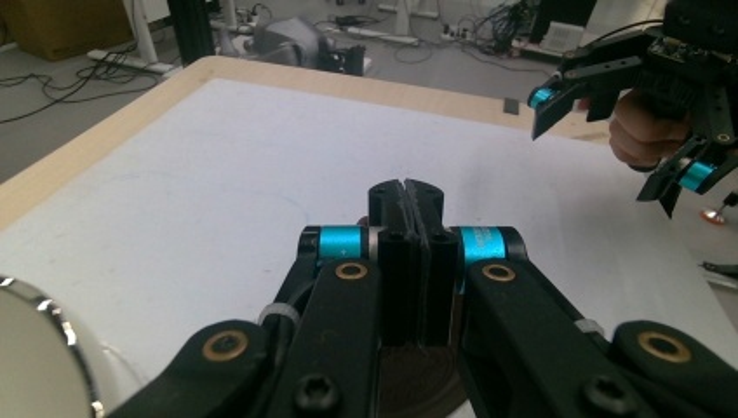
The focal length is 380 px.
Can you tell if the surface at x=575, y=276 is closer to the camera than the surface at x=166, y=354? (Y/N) N.
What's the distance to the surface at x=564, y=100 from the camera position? 10.4 inches.
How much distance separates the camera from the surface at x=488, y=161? 15.2 inches.
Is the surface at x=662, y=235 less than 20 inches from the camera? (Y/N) Y.
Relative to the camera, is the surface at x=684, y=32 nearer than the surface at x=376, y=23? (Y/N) Y.
